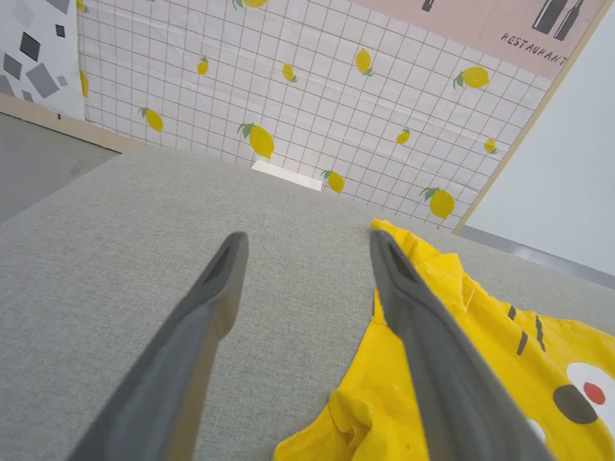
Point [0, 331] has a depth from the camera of 19.1cm.
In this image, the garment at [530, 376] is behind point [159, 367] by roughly 21.5cm.
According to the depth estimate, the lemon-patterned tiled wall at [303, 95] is 83.0cm from the camera.
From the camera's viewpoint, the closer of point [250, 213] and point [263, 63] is point [250, 213].
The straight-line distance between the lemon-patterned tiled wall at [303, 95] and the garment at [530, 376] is 76.9cm.
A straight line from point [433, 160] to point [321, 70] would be 40.1cm long.
